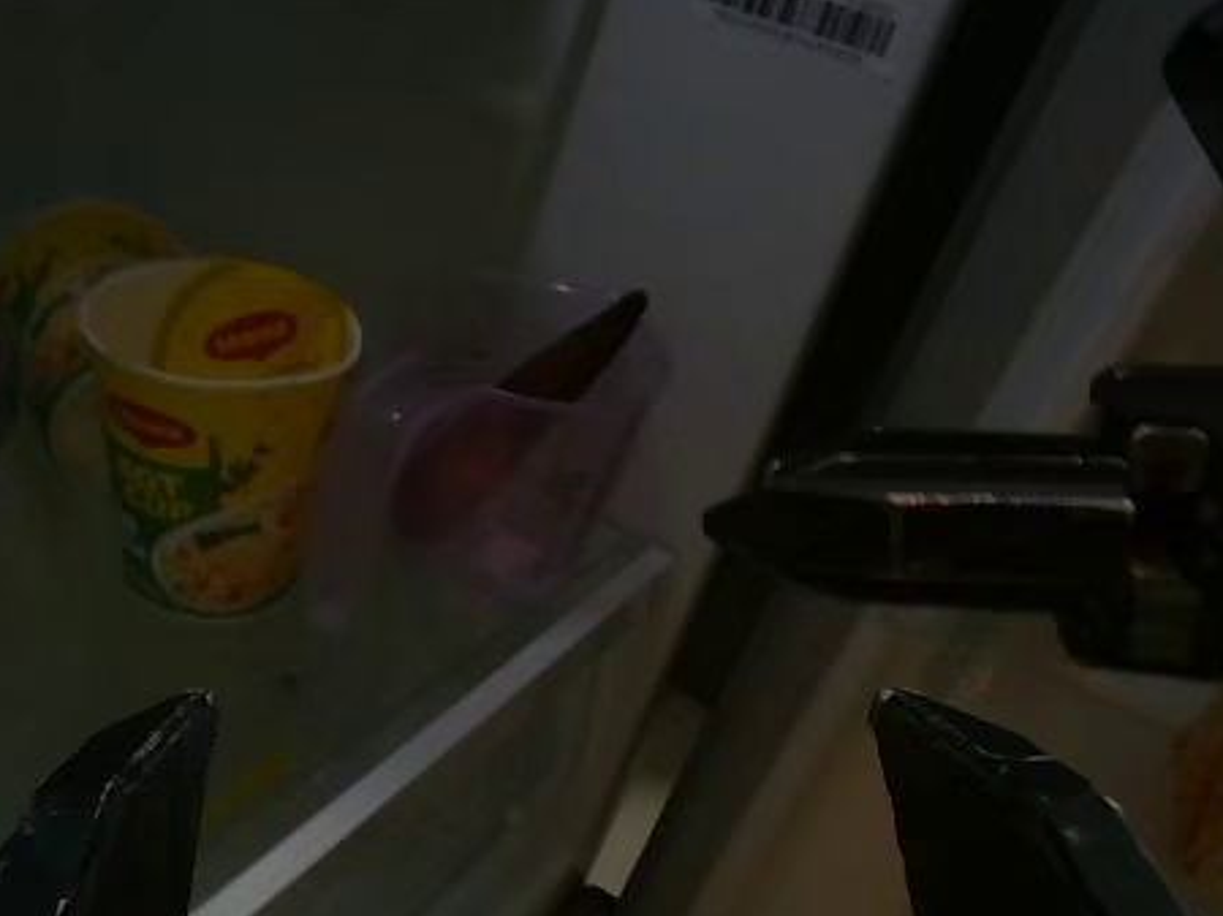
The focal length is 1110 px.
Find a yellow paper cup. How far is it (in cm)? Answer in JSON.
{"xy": [213, 458], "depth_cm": 36.5}
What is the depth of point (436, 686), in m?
0.441
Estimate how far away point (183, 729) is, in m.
0.101
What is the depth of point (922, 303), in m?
0.425
